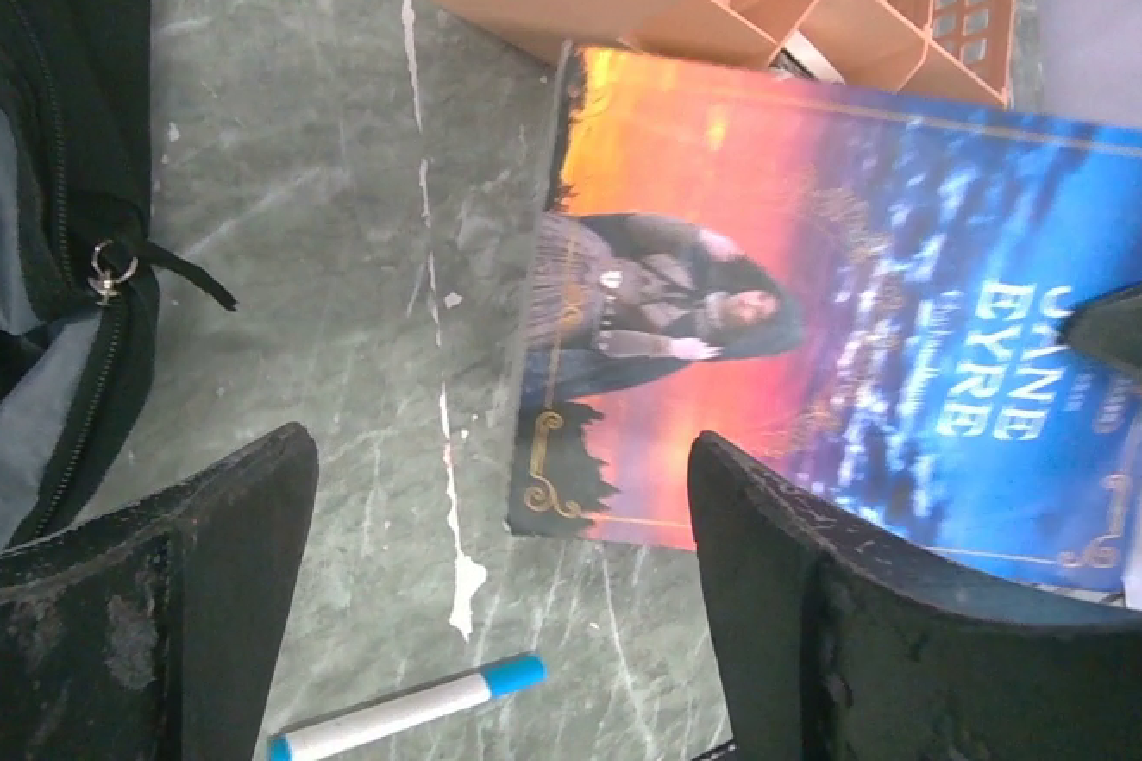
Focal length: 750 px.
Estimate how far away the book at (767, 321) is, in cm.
23.8
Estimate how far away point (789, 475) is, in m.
0.240
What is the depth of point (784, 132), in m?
0.216
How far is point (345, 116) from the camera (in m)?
0.312
